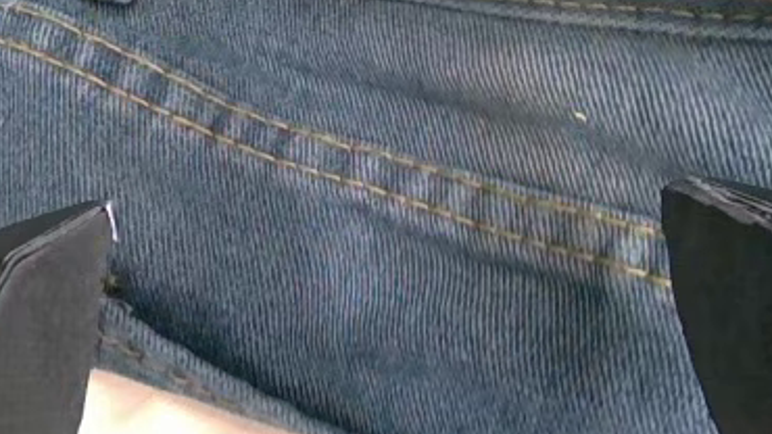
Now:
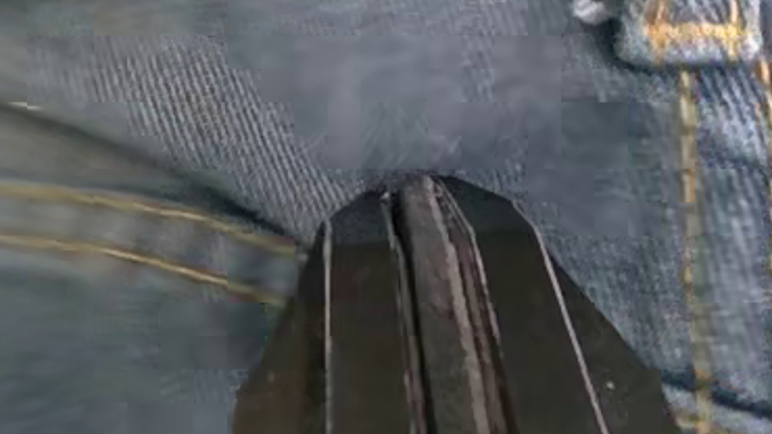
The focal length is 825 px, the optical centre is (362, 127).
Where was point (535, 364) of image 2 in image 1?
out of view
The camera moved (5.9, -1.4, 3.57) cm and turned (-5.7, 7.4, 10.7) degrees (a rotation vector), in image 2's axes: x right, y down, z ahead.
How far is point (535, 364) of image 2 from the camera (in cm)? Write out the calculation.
Match in image 1: out of view, so can't triangulate
Depth by eye ≈ 6.5 cm
